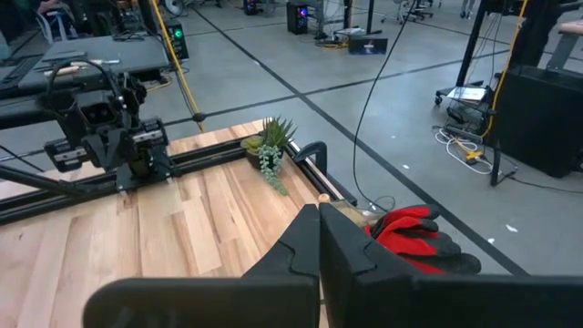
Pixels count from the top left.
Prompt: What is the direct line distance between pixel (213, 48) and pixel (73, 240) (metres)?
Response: 4.87 m

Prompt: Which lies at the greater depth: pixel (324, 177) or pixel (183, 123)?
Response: pixel (183, 123)

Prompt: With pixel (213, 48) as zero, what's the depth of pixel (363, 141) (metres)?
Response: -2.45 m

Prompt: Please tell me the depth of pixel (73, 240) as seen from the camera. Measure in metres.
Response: 0.59 m

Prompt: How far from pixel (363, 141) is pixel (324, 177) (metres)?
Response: 1.84 m

